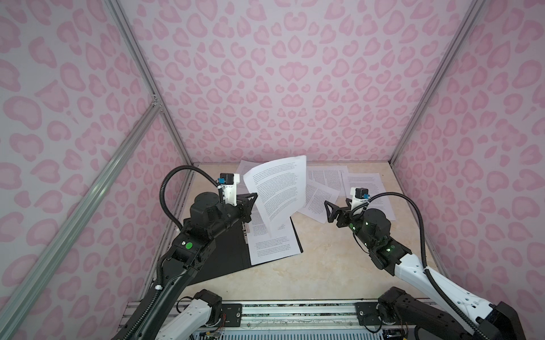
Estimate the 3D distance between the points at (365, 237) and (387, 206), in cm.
49.4
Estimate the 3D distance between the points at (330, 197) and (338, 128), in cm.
36.0
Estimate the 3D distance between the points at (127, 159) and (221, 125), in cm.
46.4
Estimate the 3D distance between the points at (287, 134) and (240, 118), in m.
0.256
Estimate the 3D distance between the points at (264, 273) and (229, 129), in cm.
71.1
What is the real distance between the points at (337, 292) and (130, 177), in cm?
89.9
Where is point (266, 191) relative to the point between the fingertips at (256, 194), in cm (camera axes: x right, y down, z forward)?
2.9, -0.9, 2.9
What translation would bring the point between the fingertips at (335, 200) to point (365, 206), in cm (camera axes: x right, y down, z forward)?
5.6, 0.6, -13.5
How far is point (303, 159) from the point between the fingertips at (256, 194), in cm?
18.7
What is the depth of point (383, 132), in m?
1.121
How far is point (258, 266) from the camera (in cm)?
86.0
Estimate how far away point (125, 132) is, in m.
0.779
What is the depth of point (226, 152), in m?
1.212
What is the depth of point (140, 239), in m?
0.858
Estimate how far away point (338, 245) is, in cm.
92.1
